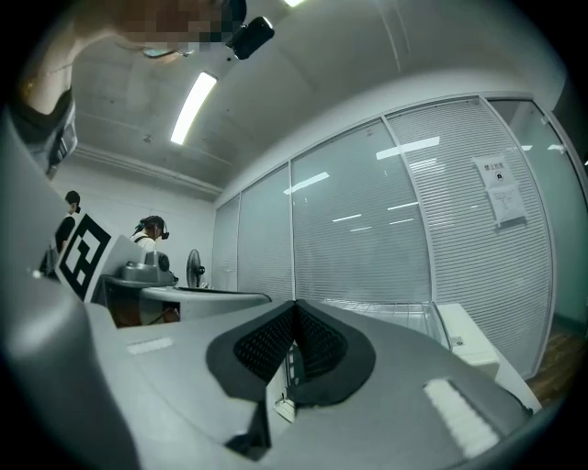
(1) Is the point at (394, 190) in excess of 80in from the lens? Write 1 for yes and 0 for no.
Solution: 0
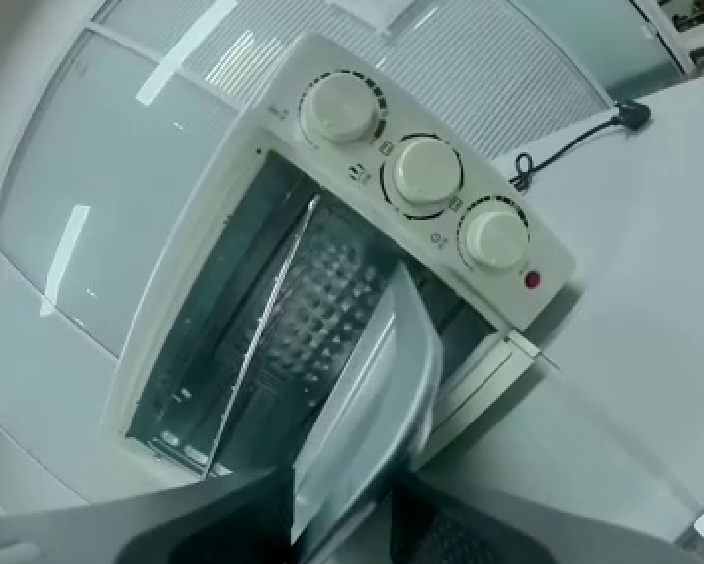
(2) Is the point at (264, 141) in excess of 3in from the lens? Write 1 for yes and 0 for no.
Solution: 1
